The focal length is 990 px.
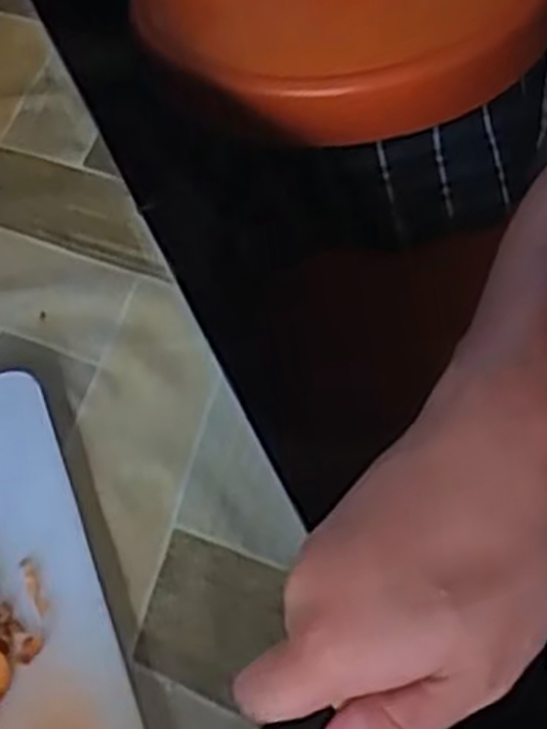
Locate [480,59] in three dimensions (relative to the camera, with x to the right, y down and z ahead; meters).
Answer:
(0.142, -0.210, 0.672)

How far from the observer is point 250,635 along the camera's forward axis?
367 millimetres

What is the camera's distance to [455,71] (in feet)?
2.20

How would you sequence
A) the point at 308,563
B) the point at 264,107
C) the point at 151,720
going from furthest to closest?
the point at 264,107
the point at 151,720
the point at 308,563

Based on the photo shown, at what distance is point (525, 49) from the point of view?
27.12 inches

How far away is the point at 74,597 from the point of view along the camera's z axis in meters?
0.37

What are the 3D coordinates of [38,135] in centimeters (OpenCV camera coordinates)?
(-13.1, -12.7, 54.1)

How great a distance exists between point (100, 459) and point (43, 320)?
3.27 inches

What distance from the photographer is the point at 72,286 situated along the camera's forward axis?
476 mm

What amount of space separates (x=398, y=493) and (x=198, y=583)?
0.12m

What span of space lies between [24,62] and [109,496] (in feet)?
1.00

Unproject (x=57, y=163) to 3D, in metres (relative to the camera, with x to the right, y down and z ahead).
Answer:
(-0.117, -0.109, 0.527)

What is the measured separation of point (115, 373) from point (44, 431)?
4.3 centimetres

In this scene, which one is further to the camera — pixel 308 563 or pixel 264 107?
pixel 264 107

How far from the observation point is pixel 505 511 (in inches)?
11.16

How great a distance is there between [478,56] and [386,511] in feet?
1.53

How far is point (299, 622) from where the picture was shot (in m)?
0.29

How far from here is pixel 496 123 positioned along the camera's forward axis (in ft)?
2.33

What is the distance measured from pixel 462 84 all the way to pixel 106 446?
1.316 ft

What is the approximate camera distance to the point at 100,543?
0.40 meters

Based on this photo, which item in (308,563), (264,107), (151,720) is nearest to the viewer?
(308,563)
